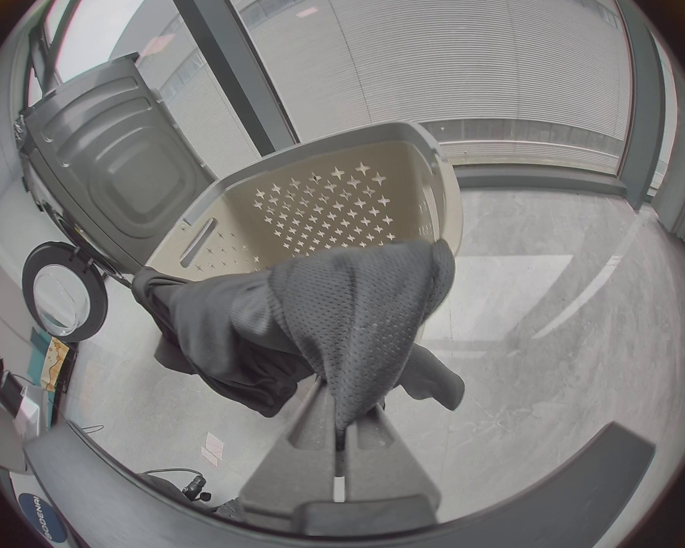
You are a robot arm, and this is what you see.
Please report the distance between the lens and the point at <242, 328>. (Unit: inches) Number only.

5.3

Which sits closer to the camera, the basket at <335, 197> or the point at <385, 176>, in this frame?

point at <385, 176>

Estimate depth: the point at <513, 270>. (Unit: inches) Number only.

15.5

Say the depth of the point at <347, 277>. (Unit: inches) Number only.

2.8

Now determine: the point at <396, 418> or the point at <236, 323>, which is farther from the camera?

point at <396, 418>

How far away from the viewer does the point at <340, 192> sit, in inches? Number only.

12.2

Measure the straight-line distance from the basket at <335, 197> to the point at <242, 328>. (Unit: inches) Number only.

10.3

